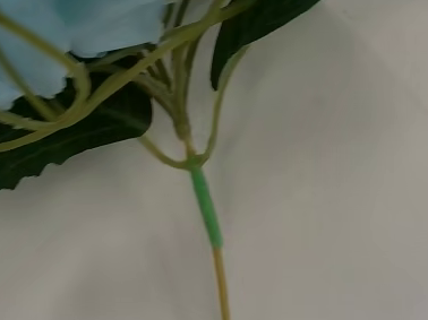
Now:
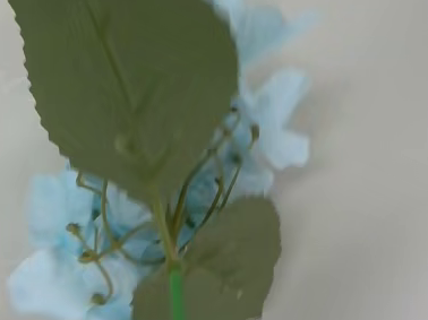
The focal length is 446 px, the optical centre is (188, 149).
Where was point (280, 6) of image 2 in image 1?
out of view
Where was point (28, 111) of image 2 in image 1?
out of view
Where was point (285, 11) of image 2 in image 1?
out of view
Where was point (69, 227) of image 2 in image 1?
out of view
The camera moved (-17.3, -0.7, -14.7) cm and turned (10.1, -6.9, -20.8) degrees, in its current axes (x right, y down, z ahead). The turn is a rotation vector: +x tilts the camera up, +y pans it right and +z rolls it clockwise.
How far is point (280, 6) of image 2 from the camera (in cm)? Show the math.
Same point in image 1: out of view, so can't triangulate
Depth: about 27.2 cm
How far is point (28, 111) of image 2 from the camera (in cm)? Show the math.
Same point in image 1: out of view, so can't triangulate
Depth: about 25.9 cm
